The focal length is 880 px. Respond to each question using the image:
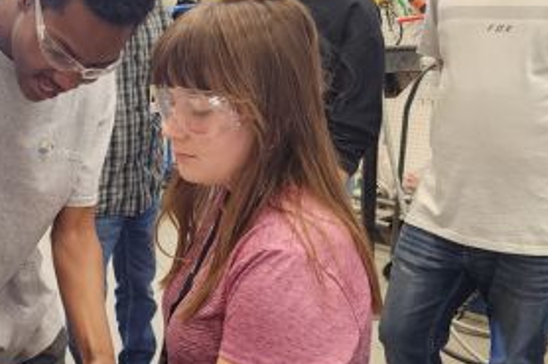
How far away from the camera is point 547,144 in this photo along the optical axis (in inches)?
72.1

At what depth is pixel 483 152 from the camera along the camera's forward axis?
1.88 meters

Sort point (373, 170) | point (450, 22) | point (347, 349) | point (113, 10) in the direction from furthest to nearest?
point (373, 170) → point (450, 22) → point (113, 10) → point (347, 349)

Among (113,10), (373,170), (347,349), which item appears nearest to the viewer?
(347,349)

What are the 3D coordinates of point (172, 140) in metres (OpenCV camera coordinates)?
(-0.11, -0.04, 0.93)

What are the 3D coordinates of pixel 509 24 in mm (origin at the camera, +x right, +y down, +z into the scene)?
(468, -314, 1818)

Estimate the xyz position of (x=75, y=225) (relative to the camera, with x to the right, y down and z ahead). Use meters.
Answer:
(-0.31, 0.07, 1.35)

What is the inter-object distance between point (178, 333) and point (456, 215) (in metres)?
1.13

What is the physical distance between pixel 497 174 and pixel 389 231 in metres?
2.20

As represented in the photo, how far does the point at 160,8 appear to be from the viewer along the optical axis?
98.3 inches

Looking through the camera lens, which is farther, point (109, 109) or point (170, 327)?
point (109, 109)

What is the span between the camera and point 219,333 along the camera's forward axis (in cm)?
87

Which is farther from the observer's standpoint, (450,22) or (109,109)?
(450,22)

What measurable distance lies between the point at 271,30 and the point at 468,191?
1080mm

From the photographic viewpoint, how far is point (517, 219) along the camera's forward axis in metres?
1.85

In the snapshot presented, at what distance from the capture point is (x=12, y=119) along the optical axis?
1217mm

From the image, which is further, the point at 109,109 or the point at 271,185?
the point at 109,109

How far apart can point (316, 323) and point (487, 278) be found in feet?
3.99

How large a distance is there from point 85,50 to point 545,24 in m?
1.03

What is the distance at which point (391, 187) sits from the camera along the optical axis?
3901 millimetres

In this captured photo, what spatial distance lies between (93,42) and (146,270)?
5.17 feet

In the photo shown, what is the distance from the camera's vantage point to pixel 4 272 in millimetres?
1268

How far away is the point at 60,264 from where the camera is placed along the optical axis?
136 centimetres
